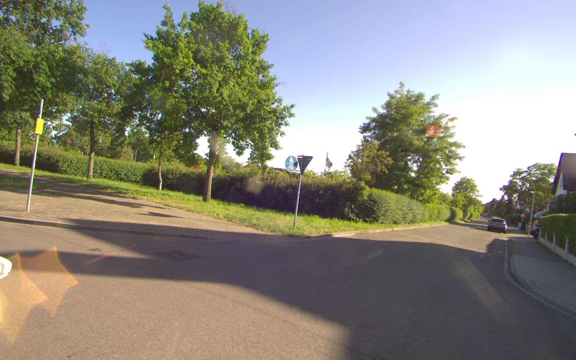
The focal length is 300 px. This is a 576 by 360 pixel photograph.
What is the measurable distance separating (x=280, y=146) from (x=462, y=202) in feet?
153

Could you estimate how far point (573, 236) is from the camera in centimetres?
1243

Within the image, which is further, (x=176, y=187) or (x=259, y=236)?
(x=176, y=187)

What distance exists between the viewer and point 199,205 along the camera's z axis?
48.3 feet

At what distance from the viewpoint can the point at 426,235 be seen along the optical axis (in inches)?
687

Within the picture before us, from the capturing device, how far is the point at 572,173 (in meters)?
41.8

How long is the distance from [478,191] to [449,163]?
51419mm

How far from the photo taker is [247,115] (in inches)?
509

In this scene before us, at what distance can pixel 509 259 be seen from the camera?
1225 cm

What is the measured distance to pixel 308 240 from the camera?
34.4 feet

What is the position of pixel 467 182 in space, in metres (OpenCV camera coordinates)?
(39.38, -1.26, 65.45)

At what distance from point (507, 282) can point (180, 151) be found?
19.0 meters

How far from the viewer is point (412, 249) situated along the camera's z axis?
35.2 feet

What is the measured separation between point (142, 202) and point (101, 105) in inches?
441

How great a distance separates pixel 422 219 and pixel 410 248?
56.9 feet

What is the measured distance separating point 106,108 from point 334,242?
62.1ft

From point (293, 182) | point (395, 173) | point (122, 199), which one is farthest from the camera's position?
point (395, 173)

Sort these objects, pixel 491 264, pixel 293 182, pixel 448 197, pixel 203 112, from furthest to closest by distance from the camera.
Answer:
pixel 448 197 → pixel 293 182 → pixel 203 112 → pixel 491 264

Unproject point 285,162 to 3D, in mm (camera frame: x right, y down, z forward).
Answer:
(-148, -944, 11157)

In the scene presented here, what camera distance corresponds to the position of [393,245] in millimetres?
11542

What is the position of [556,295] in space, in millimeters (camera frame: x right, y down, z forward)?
(6209, 2394, 6871)

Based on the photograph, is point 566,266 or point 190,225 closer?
point 190,225

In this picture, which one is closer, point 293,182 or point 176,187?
point 293,182
